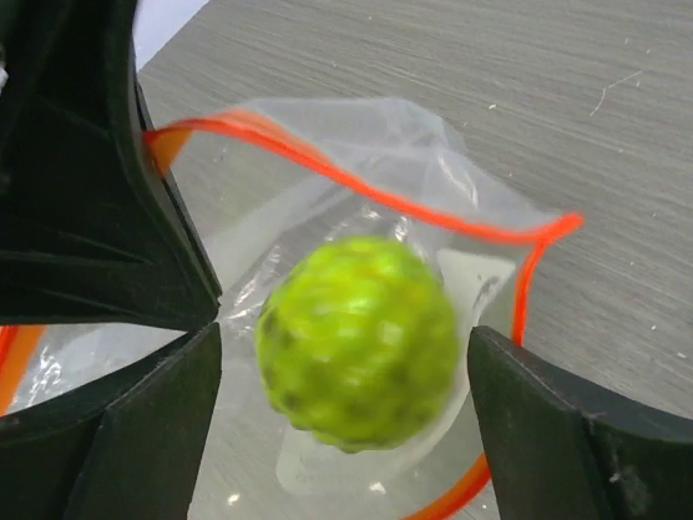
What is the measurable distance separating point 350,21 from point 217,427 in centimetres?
44.8

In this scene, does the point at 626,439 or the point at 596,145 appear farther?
the point at 596,145

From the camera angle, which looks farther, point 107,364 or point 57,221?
point 107,364

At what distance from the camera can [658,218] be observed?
33.3cm

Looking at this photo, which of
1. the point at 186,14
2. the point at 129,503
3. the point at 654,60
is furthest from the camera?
the point at 186,14

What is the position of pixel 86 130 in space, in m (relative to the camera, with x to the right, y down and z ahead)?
(-0.054, -0.027, 0.103)

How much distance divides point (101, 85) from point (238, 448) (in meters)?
0.32

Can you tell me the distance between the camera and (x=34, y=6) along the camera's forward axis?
0.08 m

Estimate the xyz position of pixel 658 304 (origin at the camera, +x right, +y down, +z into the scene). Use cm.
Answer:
(19.9, 2.9, 30.7)

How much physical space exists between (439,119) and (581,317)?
217 millimetres

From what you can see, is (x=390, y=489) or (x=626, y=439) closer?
(x=626, y=439)

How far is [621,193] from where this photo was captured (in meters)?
0.35

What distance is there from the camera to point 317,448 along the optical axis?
338mm

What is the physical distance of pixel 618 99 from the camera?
38.9 centimetres

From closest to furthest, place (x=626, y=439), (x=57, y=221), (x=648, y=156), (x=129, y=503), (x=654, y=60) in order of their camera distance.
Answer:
1. (x=626, y=439)
2. (x=129, y=503)
3. (x=57, y=221)
4. (x=648, y=156)
5. (x=654, y=60)

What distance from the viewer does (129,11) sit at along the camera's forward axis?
0.284 ft

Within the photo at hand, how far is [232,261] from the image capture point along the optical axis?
44.7 cm

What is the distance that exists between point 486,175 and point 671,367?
0.625 ft

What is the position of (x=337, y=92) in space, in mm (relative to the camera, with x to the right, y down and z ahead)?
(-9, -170, 505)

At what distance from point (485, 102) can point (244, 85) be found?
0.918ft

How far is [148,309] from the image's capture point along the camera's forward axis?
0.15 meters

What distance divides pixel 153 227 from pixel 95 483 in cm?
7.1

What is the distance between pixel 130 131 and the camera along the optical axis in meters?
0.10
